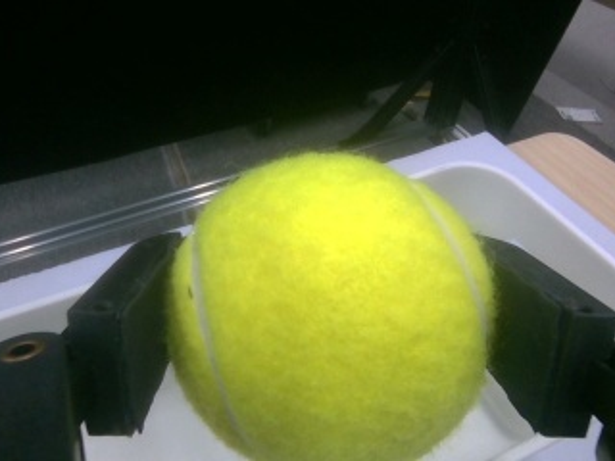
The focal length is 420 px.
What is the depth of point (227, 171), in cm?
132.6
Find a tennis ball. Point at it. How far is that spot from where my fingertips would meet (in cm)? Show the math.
Where the fingertips would meet: pixel (316, 262), depth ≈ 11.2 cm
Tennis ball: pixel (331, 310), depth ≈ 6.9 cm
Forward = object depth − fingertip depth = 6.9 − 11.2 = -4.3 cm
Right of the fingertips ≈ -0.1 cm
Down from the fingertips ≈ 0.5 cm
Distance = √(forward² + right² + down²) = √((-4.3)² + (-0.1)² + 0.5²) = 4.3 cm
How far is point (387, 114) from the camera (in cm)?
134.0
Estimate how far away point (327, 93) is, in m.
1.266
